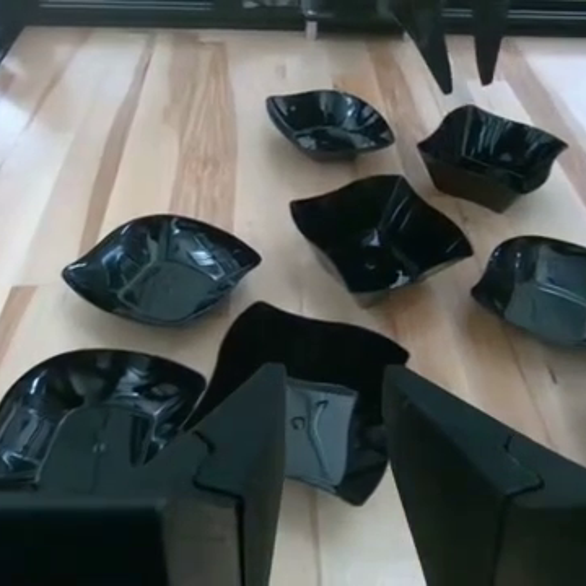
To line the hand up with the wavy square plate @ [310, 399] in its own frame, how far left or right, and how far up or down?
0.2 centimetres right; 8.9 centimetres down.

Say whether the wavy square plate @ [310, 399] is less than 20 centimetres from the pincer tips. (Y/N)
Y.

